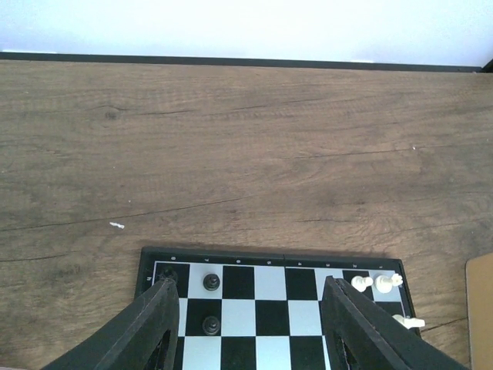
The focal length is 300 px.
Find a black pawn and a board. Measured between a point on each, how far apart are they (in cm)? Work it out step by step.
Black pawn: pixel (211, 325), depth ≈ 26.8 cm
Board: pixel (266, 301), depth ≈ 28.9 cm
Offset across the image ≈ 5.2 cm
Depth offset = 28.9 - 26.8 = 2.1 cm
Straight-line distance = √(offset across the image² + depth offset²) = √(5.2² + 2.1²) = 5.6 cm
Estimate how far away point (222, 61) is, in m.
0.478
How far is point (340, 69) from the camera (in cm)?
51.1
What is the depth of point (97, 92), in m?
0.381
